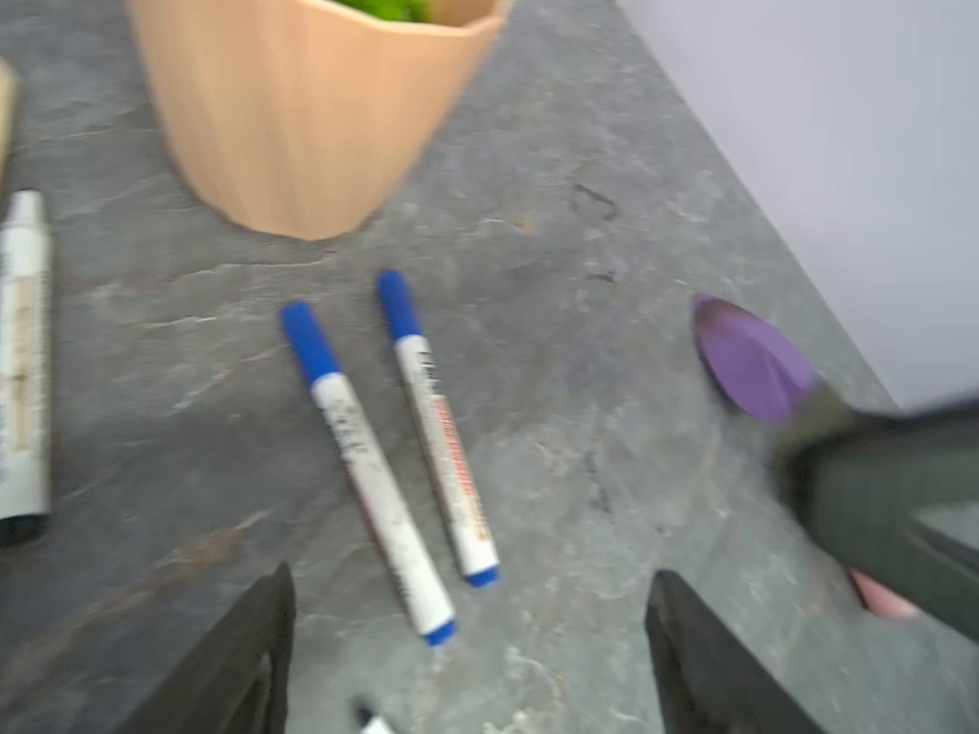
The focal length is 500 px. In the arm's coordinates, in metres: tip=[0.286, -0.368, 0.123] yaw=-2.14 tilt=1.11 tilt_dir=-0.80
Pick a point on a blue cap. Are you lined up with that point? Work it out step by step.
Blue cap: at (301, 323)
Where the gripper would land if lowered straight down: (328, 642)
Gap right in the picture: about -0.029 m
Gap up in the picture: about 0.107 m
Picture right, in the arm's axes = (cos(yaw), sin(yaw)) = (cos(-2.14), sin(-2.14)) = (-0.539, -0.842)
Picture up, in the arm's axes = (-sin(yaw), cos(yaw)) = (0.842, -0.539)
Move = gap right * picture right + gap up * picture up = -0.029 * (-0.539, -0.842) + 0.107 * (0.842, -0.539) = (0.106, -0.033) m
Goal = tip + move = (0.286, -0.368) + (0.106, -0.033) = (0.392, -0.401) m
Distance to move = sqrt(0.106^2 + (-0.033)^2) = 0.111 m
Lined up (within 0.02 m)? 0.111 >= 0.02, so no
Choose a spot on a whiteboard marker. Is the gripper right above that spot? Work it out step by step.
Whiteboard marker: at (384, 506)
Where the gripper would land if lowered straight down: (328, 642)
Gap right in the picture: about 0.013 m
Gap up in the picture: about 0.041 m
Picture right, in the arm's axes = (cos(yaw), sin(yaw)) = (cos(-2.14), sin(-2.14)) = (-0.539, -0.842)
Picture up, in the arm's axes = (-sin(yaw), cos(yaw)) = (0.842, -0.539)
Move = gap right * picture right + gap up * picture up = 0.013 * (-0.539, -0.842) + 0.041 * (0.842, -0.539) = (0.028, -0.033) m
Goal = tip + move = (0.286, -0.368) + (0.028, -0.033) = (0.314, -0.401) m
Distance to move = sqrt(0.028^2 + (-0.033)^2) = 0.043 m
Lined up (within 0.02 m)? 0.043 >= 0.02, so no
